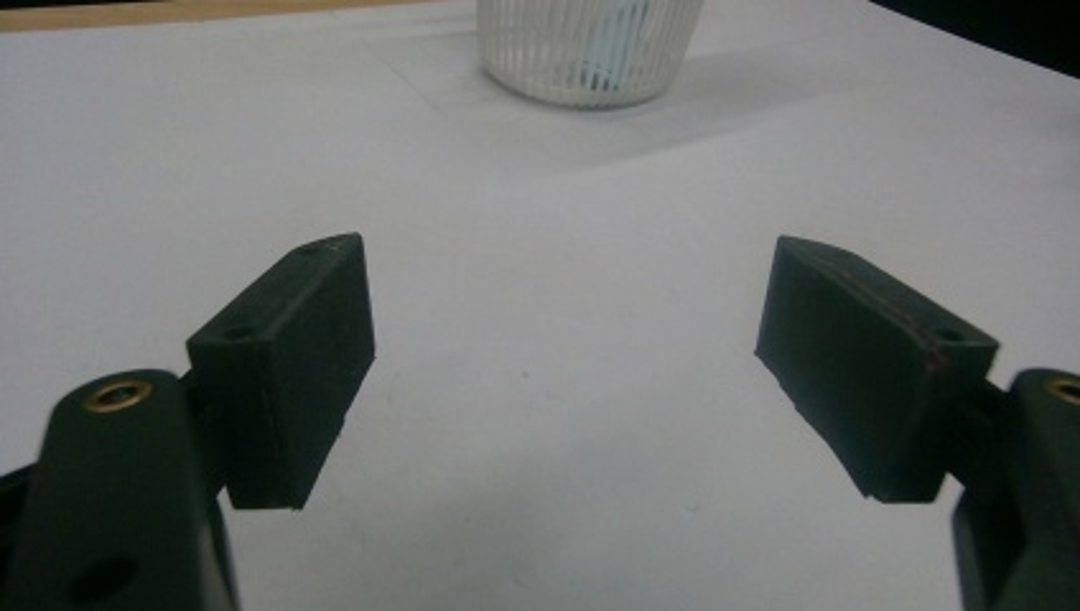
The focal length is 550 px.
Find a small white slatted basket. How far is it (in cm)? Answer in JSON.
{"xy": [589, 54], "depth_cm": 28.5}
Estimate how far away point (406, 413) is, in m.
0.158
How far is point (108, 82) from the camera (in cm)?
26.9
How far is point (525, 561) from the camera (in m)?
0.133
